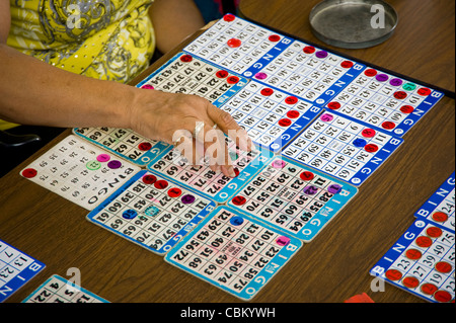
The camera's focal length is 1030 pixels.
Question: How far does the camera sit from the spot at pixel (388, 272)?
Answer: 1234 millimetres

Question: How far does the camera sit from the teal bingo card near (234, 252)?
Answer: 1264 millimetres

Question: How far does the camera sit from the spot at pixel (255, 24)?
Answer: 1606 millimetres

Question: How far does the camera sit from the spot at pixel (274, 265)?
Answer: 1251 millimetres

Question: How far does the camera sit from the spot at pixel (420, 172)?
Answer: 1343 millimetres

